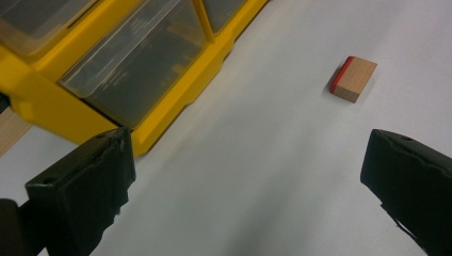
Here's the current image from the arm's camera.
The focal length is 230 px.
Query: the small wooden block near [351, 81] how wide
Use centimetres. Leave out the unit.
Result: 2.3
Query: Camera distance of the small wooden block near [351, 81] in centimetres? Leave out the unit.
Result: 19.5
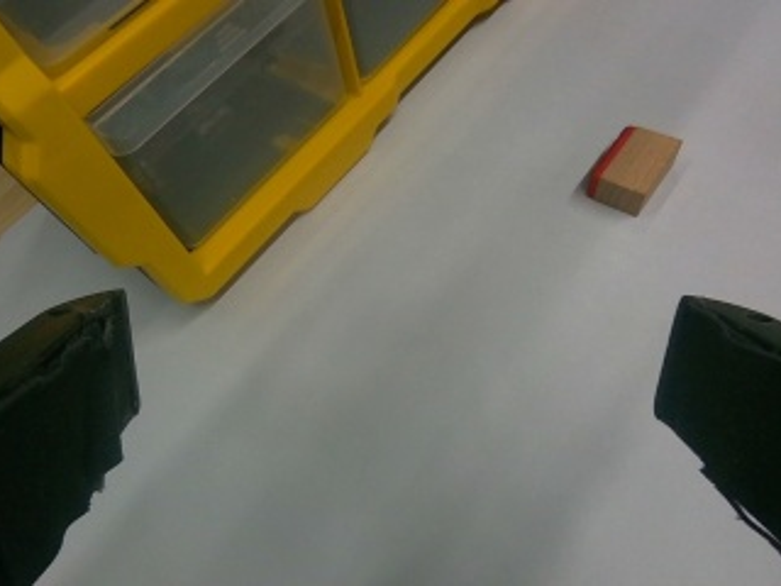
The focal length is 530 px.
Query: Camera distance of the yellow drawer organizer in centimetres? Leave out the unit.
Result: 19.8
